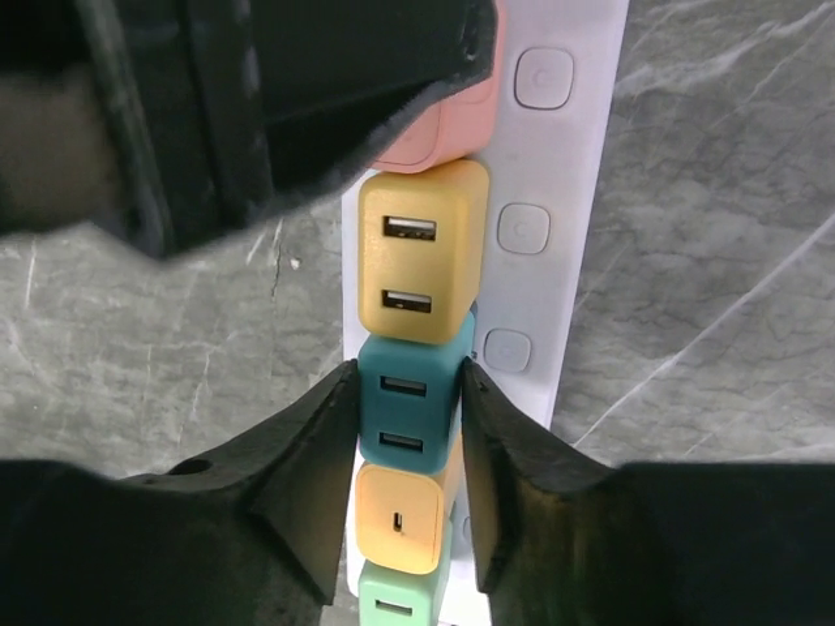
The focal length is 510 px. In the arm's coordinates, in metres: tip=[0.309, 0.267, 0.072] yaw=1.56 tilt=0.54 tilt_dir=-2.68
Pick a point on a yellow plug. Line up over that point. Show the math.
Yellow plug: at (422, 221)
Where the gripper would land: (409, 374)
Gap right in the picture ≈ 0.007 m
Gap up in the picture ≈ 0.048 m
Picture right, in the arm's axes = (cos(yaw), sin(yaw)) = (cos(1.56), sin(1.56)) = (0.011, 1.000)
Picture up, in the arm's axes = (-sin(yaw), cos(yaw)) = (-1.000, 0.011)
Move = gap right · picture right + gap up · picture up = 0.007 · (0.011, 1.000) + 0.048 · (-1.000, 0.011) = (-0.048, 0.008) m
New position = tip + move = (0.309, 0.267) + (-0.048, 0.008) = (0.261, 0.275) m
Distance to move = √((-0.048)² + 0.008²) = 0.049 m
Lined up before moving (within 0.02 m)? 0.049 ≥ 0.02, so no
